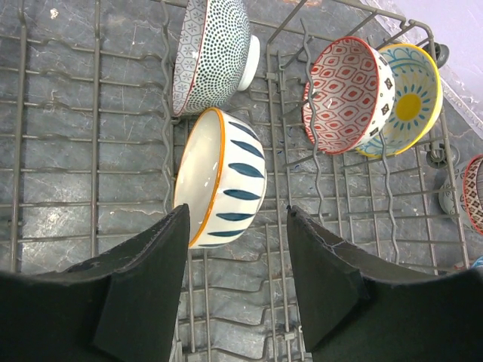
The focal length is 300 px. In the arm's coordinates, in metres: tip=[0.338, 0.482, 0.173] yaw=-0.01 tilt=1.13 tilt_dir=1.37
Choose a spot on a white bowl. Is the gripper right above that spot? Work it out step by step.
White bowl: at (222, 175)
Where the gripper would land: (211, 221)
Gap right in the picture ≈ 0.003 m
Gap up in the picture ≈ 0.028 m
Picture right, in the arm's axes = (cos(yaw), sin(yaw)) = (cos(-0.01), sin(-0.01)) = (1.000, -0.010)
Picture up, in the arm's axes = (-sin(yaw), cos(yaw)) = (0.010, 1.000)
Move = gap right × picture right + gap up × picture up = 0.003 × (1.000, -0.010) + 0.028 × (0.010, 1.000) = (0.003, 0.028) m
New position = tip + move = (0.338, 0.482) + (0.003, 0.028) = (0.341, 0.510) m
Distance to move = √(0.003² + 0.028²) = 0.028 m
Lined up (within 0.02 m)? 0.028 ≥ 0.02, so no
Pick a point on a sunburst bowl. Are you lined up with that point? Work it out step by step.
Sunburst bowl: at (418, 102)
Where the gripper would land: (211, 221)
Gap right in the picture ≈ 0.250 m
Gap up in the picture ≈ 0.144 m
Picture right, in the arm's axes = (cos(yaw), sin(yaw)) = (cos(-0.01), sin(-0.01)) = (1.000, -0.010)
Picture up, in the arm's axes = (-sin(yaw), cos(yaw)) = (0.010, 1.000)
Move = gap right × picture right + gap up × picture up = 0.250 × (1.000, -0.010) + 0.144 × (0.010, 1.000) = (0.251, 0.141) m
New position = tip + move = (0.338, 0.482) + (0.251, 0.141) = (0.589, 0.623) m
Distance to move = √(0.251² + 0.141²) = 0.288 m
Lined up (within 0.02 m)? 0.288 ≥ 0.02, so no
